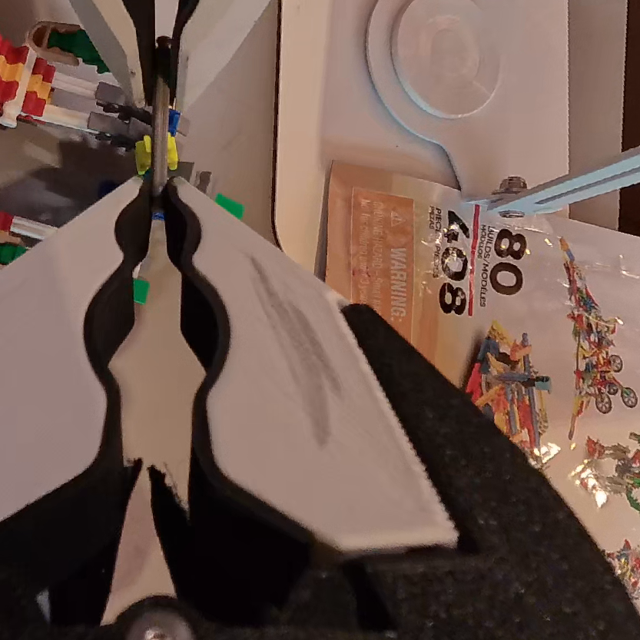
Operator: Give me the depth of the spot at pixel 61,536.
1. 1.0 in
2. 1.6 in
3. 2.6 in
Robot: 3
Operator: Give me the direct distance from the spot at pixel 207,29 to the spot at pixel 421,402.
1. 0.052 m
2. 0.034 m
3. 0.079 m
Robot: 3
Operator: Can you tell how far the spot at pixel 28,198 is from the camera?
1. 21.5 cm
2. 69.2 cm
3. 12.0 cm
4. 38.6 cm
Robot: 1
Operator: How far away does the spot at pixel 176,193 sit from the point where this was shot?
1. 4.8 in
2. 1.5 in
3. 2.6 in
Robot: 1
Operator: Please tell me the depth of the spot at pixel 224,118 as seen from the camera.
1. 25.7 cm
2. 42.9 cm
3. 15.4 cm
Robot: 1
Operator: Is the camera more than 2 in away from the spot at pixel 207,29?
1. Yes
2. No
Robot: 1
